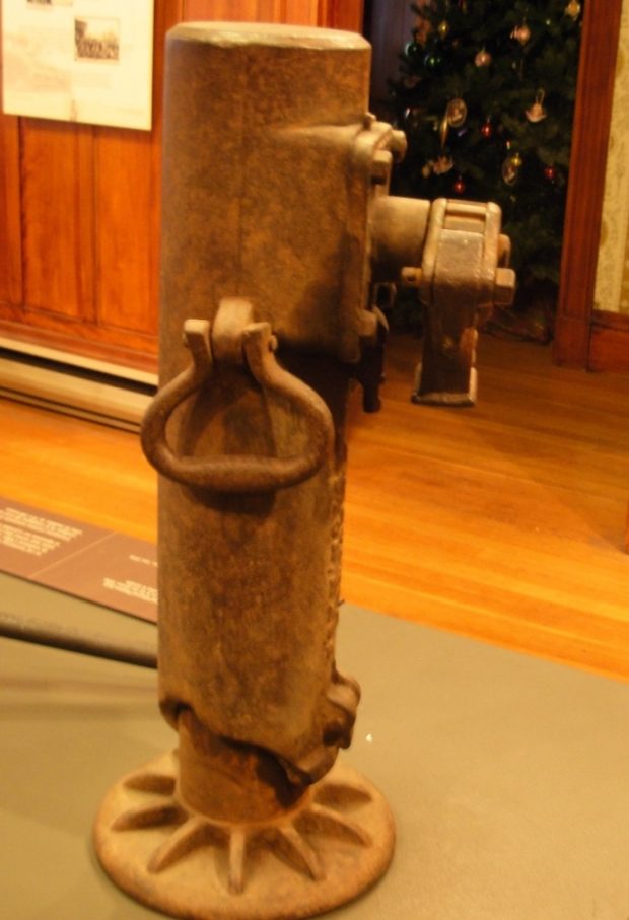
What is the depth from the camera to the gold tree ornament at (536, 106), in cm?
523.4
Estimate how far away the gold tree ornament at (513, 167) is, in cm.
529.7
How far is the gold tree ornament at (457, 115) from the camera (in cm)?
536.7
